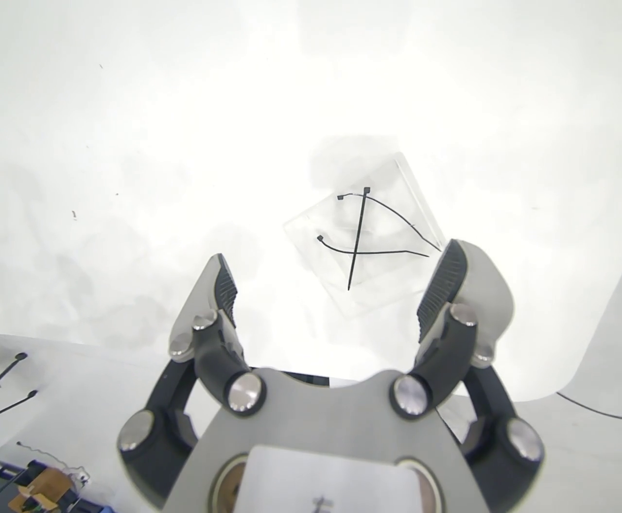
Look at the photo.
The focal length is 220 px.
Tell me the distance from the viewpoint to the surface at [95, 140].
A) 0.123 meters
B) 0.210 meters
B
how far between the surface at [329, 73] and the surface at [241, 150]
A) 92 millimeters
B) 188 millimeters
A
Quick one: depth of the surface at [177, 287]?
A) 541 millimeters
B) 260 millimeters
B
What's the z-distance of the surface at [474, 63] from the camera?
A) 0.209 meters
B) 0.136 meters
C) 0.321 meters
B
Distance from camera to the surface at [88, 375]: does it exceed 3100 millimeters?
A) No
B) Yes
A
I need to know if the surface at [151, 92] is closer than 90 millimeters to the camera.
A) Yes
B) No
B
